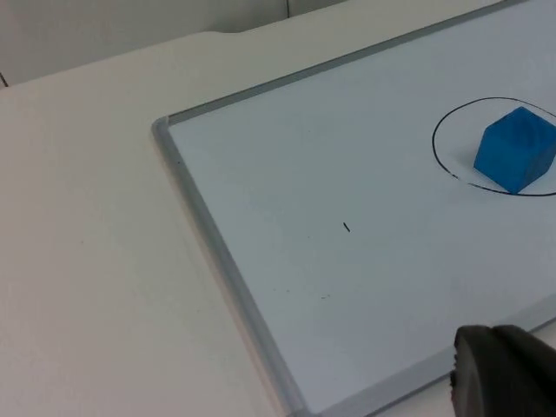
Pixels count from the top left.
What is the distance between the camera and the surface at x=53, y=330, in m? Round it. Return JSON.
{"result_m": 0.44}
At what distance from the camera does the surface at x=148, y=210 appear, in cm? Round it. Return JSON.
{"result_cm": 52}
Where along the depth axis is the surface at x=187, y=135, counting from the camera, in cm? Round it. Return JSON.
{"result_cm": 59}
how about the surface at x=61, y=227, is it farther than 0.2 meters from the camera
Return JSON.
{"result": true}
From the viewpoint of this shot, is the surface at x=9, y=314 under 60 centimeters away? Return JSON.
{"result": true}
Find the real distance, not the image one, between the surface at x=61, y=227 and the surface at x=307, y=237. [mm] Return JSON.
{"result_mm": 238}
